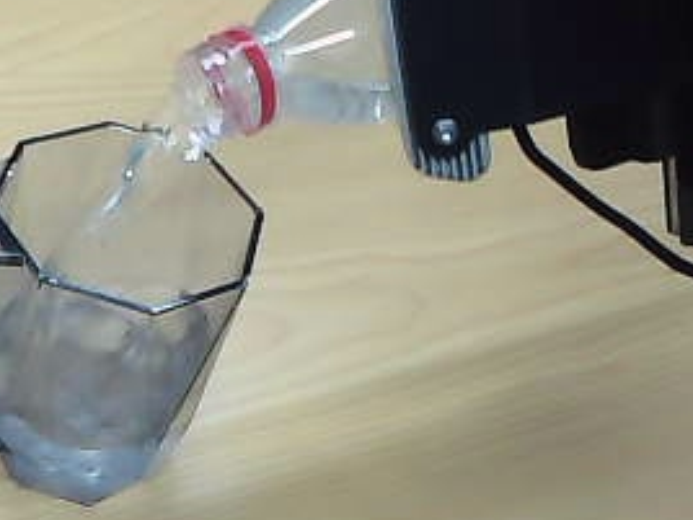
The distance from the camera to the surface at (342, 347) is 469mm.
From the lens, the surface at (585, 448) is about 469mm away.
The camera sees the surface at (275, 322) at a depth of 467mm.
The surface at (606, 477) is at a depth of 462mm.
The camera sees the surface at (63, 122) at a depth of 518mm.
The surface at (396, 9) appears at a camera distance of 317mm.
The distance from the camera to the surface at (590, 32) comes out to 333mm.
